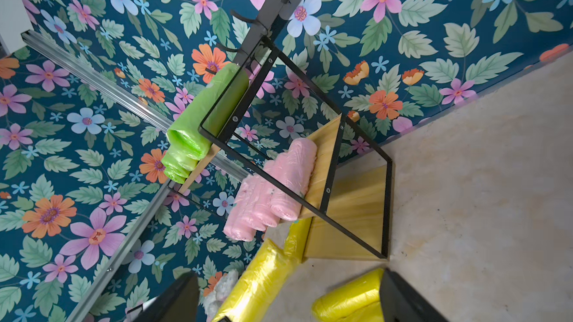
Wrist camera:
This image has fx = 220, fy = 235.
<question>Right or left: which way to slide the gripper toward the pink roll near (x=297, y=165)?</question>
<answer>Right.</answer>
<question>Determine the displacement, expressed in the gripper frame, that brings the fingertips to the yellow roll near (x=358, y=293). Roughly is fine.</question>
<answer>Right: 0.12 meters, down: 0.24 meters, forward: 0.16 meters.</answer>
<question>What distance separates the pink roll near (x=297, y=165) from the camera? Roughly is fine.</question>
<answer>0.37 meters.</answer>
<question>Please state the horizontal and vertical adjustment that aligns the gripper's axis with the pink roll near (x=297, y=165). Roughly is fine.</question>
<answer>Right: 0.02 meters, down: 0.09 meters.</answer>
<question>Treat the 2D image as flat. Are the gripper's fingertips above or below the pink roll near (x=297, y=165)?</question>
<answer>Below.</answer>
